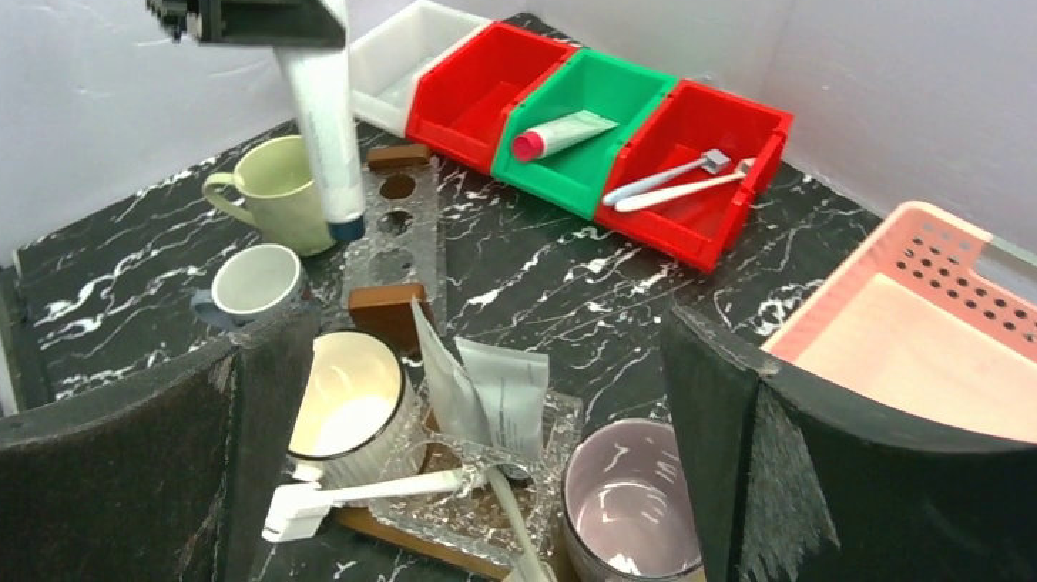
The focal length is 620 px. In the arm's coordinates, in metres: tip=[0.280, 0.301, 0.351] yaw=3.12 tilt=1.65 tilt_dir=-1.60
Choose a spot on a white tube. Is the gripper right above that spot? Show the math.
White tube: at (315, 69)
Spot straight below the gripper: (523, 555)
Offset right in the image ≈ -0.112 m
Offset up in the image ≈ 0.243 m
Image right, in the arm's axes = (cos(yaw), sin(yaw)) = (cos(3.12), sin(3.12)) = (-1.000, 0.022)
Image up, in the arm's axes = (-sin(yaw), cos(yaw)) = (-0.022, -1.000)
Move = offset right × image right + offset up × image up = -0.112 × (-1.000, 0.022) + 0.243 × (-0.022, -1.000) = (0.107, -0.245) m
Goal = tip + move = (0.280, 0.301) + (0.107, -0.245) = (0.387, 0.056) m
Length of the move = √(0.107² + (-0.245)²) = 0.267 m
Lined up (within 0.02 m)? 0.267 ≥ 0.02, so no
